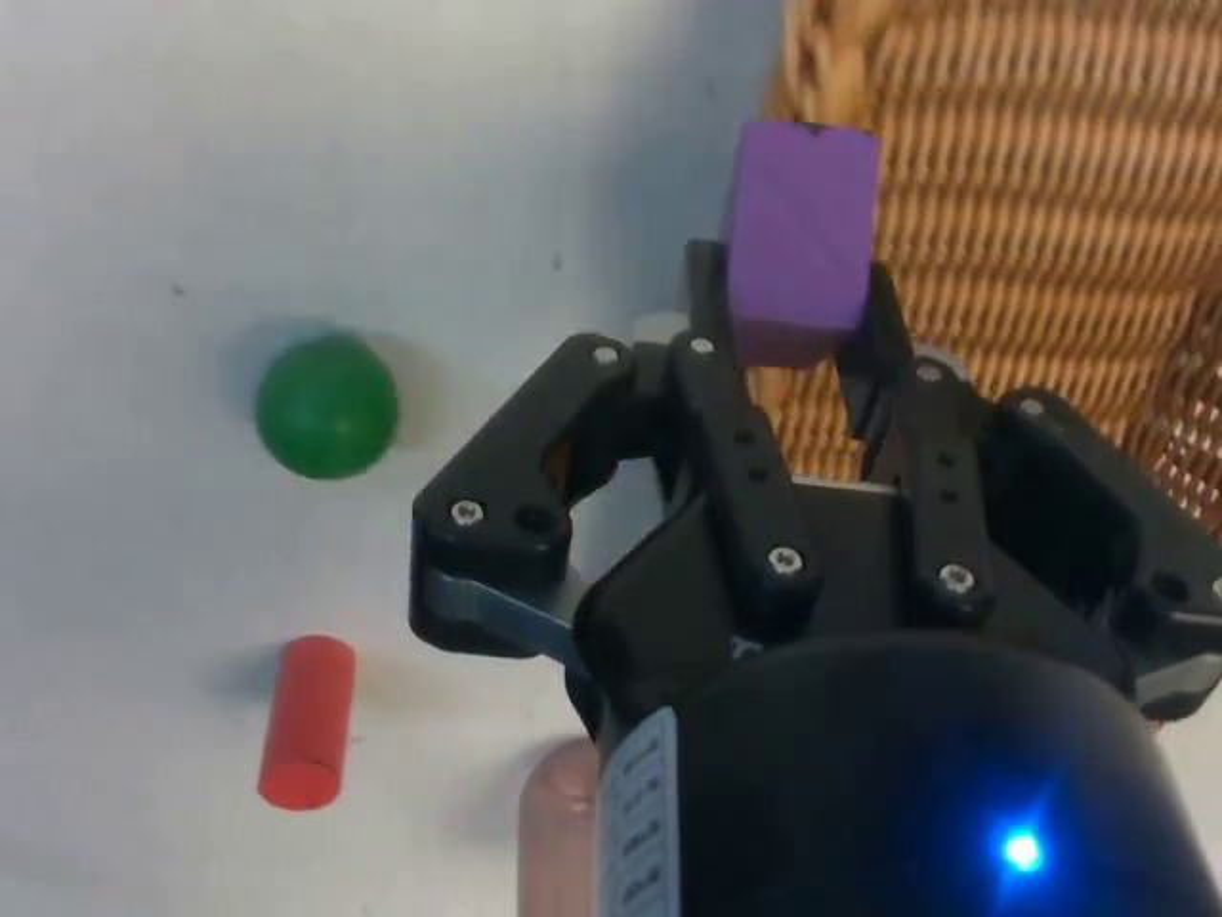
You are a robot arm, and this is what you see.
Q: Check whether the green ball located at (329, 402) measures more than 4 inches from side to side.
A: No
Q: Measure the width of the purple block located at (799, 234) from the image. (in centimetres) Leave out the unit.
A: 2.7
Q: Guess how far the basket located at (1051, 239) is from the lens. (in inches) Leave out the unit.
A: 13.8
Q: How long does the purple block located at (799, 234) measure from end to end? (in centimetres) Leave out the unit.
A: 4.6
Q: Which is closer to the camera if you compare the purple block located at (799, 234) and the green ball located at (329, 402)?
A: purple block
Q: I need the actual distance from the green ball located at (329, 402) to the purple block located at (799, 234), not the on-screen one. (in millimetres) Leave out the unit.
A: 172
